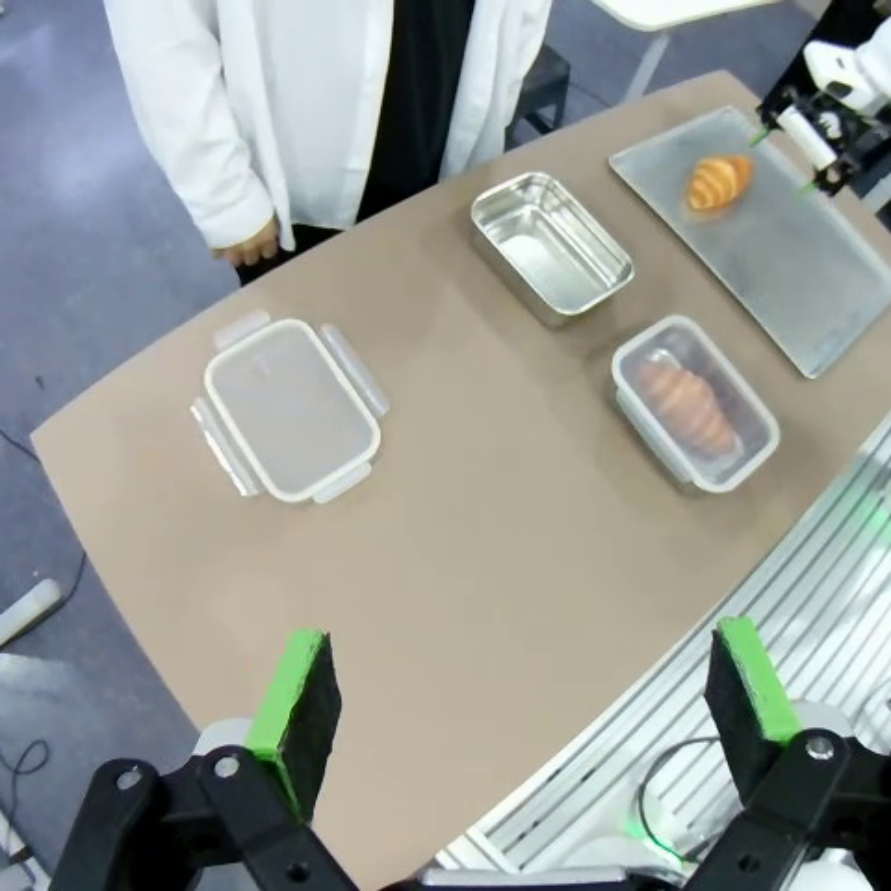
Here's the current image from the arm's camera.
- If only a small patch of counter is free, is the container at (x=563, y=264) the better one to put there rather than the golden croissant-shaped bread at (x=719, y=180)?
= no
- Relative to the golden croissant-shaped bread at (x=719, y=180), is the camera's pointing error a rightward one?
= no
